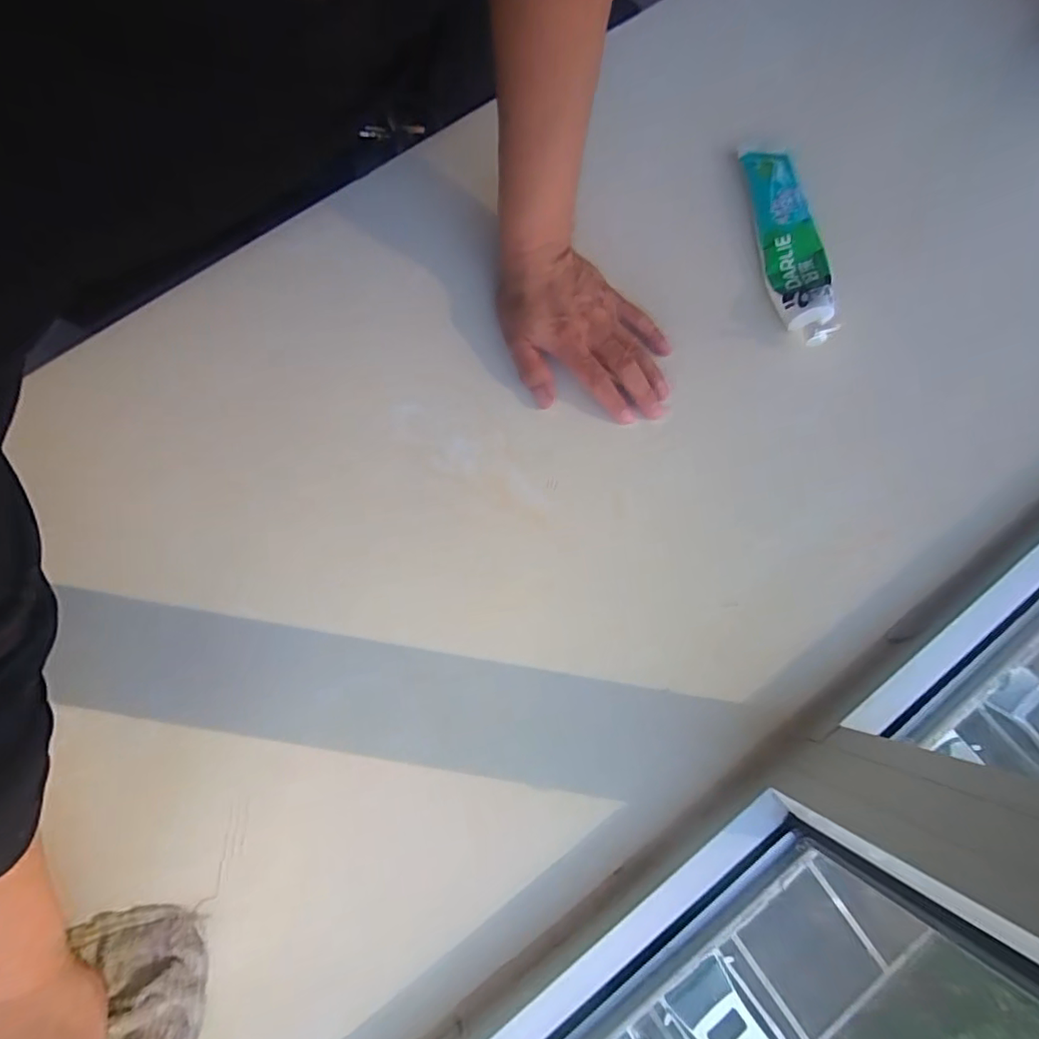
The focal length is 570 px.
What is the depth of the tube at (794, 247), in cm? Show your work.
Endpoints: (771, 152), (812, 345)
Actual span ≈ 17.8 cm
Apparent span = √((812 − 771)² + (345 − 152)²) = 197 px
Depth = focal length × actual span / apparent span = 570 × 17.8 / 197 = 51.5 cm
